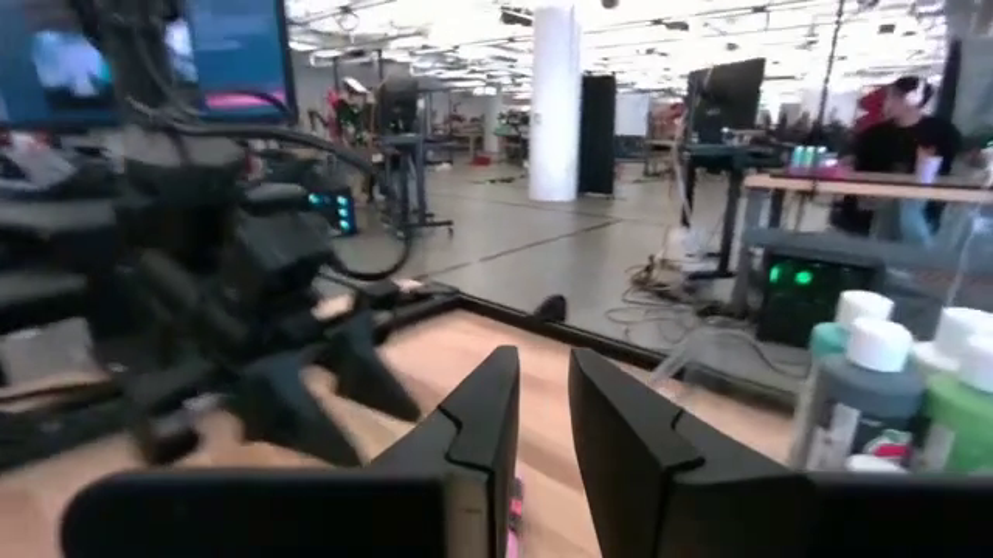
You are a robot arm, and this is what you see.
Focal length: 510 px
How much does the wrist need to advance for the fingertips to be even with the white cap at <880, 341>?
141 millimeters

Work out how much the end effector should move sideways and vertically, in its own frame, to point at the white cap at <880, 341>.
Right: 192 millimeters; down: 67 millimeters

